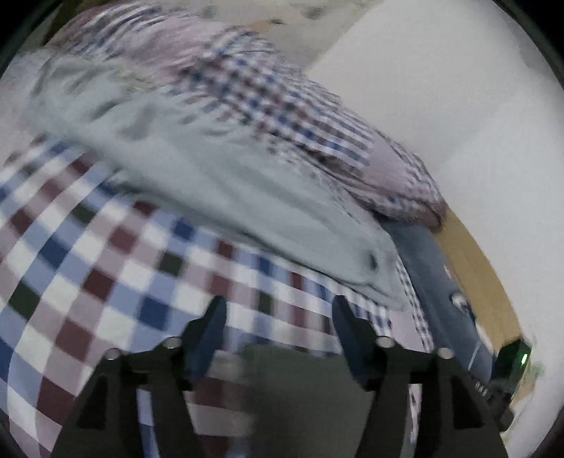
As far as I can tell, the surface at (x=241, y=131) is 424 mm from the camera.
Looking at the surface at (x=194, y=85) and the surface at (x=168, y=232), what sits nearer the lens is the surface at (x=168, y=232).
From the lens, the surface at (x=389, y=122) is about 1021 mm away.
The camera's distance to the surface at (x=166, y=135) comes out to 247 mm.
From the viewpoint of this photo, the surface at (x=253, y=159) is 384 mm away.
